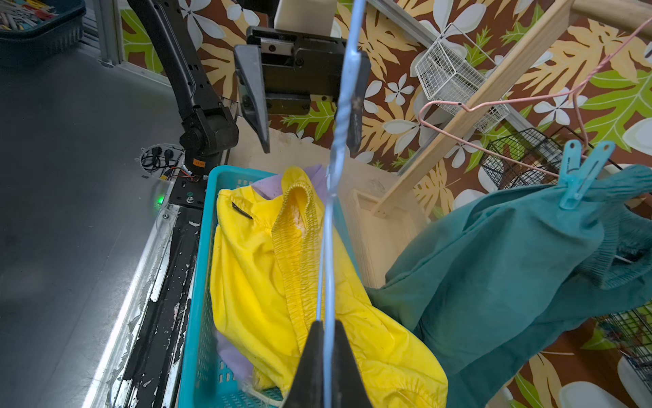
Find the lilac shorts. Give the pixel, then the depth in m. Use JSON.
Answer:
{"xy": [268, 185], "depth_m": 0.441}

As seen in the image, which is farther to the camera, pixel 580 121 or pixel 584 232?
pixel 580 121

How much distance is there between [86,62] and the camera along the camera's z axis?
524 millimetres

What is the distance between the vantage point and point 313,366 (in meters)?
0.069

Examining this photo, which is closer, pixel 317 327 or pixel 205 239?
pixel 317 327

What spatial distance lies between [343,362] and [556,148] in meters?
0.774

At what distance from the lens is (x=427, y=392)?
27.1 cm

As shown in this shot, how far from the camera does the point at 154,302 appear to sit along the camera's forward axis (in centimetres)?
33.8

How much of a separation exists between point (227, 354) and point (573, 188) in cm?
43.0

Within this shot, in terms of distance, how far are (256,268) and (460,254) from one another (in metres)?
0.249

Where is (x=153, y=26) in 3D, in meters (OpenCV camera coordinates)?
(-0.279, -0.268, 0.371)

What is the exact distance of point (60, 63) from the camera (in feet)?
1.607

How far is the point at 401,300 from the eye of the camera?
12.03 inches

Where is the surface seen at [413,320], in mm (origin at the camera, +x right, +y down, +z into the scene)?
(122, 151, 315)

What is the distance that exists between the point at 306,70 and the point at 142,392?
0.402 metres

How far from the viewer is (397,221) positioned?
0.755 metres

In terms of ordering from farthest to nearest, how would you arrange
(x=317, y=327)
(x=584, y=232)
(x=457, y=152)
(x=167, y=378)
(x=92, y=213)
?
(x=457, y=152)
(x=92, y=213)
(x=167, y=378)
(x=584, y=232)
(x=317, y=327)

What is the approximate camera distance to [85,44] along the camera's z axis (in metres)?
0.548
